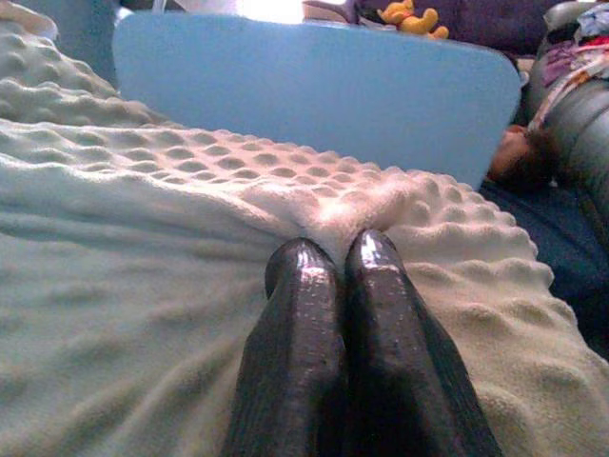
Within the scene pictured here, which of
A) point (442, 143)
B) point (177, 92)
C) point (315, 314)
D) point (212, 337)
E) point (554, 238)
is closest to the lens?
point (315, 314)

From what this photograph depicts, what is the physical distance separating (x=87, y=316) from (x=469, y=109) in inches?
10.39

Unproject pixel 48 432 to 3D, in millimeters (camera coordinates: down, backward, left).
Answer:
(38, -72, 47)

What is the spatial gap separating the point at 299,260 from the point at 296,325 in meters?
0.019

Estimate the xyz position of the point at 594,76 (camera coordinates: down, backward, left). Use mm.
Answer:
(-389, -994, -749)

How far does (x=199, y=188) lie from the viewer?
113 mm

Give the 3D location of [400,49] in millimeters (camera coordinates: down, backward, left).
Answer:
(-124, -267, -67)

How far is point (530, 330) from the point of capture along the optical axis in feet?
0.315

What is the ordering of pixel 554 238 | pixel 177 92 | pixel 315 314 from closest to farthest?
pixel 315 314 < pixel 177 92 < pixel 554 238

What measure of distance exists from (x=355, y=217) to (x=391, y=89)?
0.207 meters

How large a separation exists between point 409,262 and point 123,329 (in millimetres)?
85

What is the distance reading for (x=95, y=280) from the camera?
0.106 meters

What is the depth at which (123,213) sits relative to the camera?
0.115 m

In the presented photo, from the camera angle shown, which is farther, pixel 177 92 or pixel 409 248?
pixel 177 92

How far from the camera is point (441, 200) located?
168 mm

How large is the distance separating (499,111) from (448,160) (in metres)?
0.046

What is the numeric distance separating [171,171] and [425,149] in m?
0.201

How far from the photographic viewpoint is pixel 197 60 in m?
0.332

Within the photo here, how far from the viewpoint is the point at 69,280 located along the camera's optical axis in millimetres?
105

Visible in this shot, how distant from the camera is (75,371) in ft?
0.270

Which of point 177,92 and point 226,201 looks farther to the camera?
point 177,92

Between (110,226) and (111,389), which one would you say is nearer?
(111,389)

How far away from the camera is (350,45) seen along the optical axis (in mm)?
276
